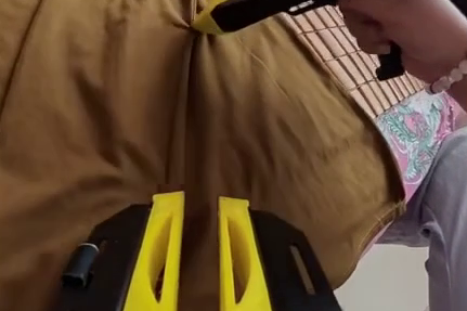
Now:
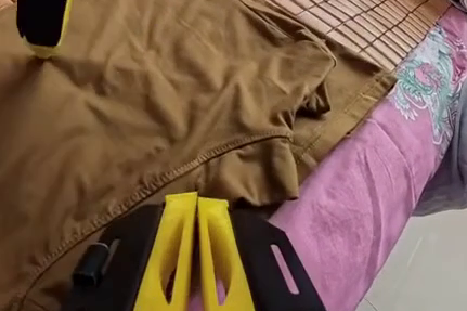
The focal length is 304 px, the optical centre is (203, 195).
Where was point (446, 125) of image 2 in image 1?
[420, 170]
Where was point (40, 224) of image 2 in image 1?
[33, 163]
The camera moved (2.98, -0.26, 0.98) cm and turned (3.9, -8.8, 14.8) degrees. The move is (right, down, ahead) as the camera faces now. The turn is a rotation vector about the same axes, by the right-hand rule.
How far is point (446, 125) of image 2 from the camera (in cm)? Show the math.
In image 1: (420, 170)
Lens distortion: too large to triangulate
Estimated depth ≈ 36.5 cm
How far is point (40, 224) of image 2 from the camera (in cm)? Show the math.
In image 1: (33, 163)
Lens distortion: too large to triangulate
Estimated depth ≈ 20.9 cm
